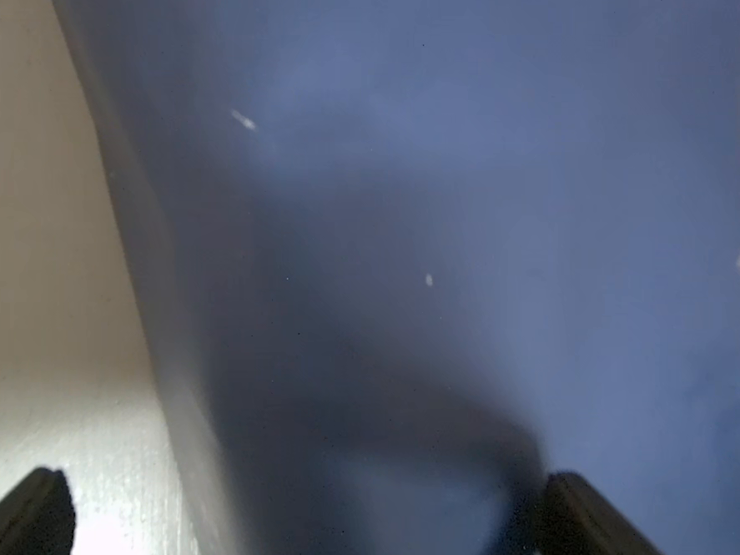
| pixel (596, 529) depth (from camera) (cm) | 8.6 |
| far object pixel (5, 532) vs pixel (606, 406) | pixel (606, 406) |
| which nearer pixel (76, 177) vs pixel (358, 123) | pixel (358, 123) |
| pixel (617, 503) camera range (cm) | 12.0 |
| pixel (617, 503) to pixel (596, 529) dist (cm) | 3.8 |
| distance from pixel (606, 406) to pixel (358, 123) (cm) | 7.4 |
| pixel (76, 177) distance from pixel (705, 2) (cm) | 14.1 |
